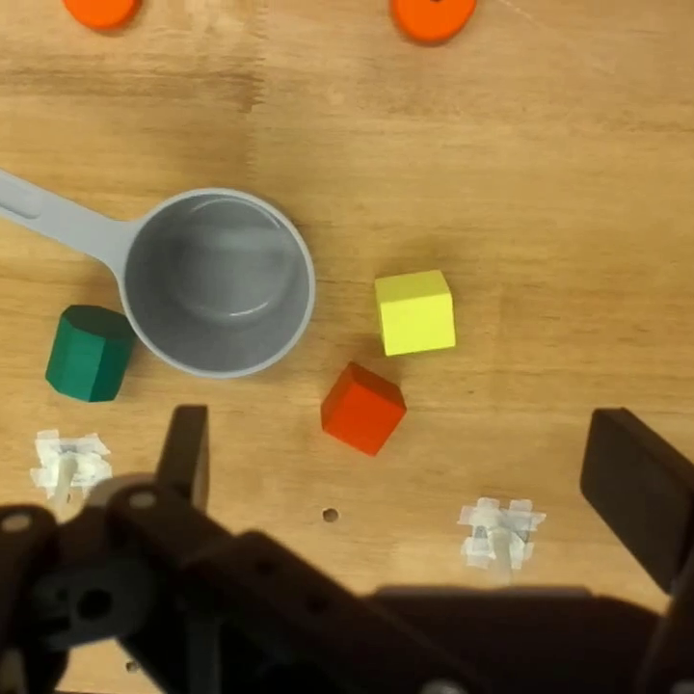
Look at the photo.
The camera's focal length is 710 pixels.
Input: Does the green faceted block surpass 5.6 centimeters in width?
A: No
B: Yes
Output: A
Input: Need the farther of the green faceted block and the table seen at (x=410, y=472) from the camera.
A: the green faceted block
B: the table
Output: B
